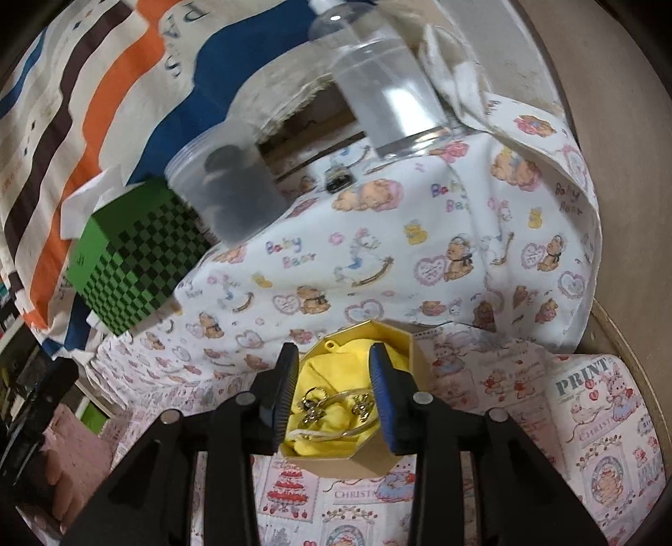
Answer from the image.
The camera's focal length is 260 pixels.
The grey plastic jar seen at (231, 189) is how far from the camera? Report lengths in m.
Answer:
0.199 meters
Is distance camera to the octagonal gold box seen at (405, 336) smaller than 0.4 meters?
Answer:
Yes
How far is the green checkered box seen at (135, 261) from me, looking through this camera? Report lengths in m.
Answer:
0.212 meters
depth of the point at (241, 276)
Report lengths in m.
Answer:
0.219 meters
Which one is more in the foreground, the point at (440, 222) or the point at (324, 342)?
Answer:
The point at (440, 222)
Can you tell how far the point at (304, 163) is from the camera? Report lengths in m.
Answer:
0.271 meters
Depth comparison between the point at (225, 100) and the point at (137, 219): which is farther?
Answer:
The point at (137, 219)
